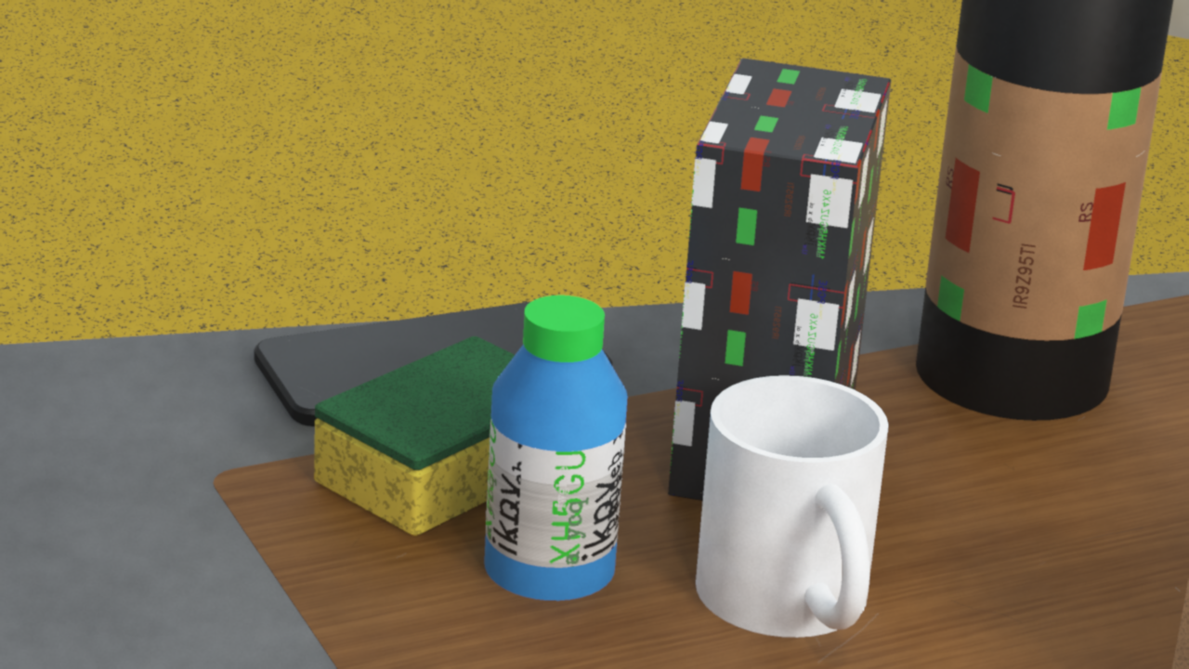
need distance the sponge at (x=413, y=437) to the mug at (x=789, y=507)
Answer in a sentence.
It comes to 16.2 cm.
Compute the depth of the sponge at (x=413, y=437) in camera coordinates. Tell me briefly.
Roughly 106.9 cm from the viewpoint.
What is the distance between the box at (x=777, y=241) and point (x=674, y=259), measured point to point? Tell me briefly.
About 246.4 cm.
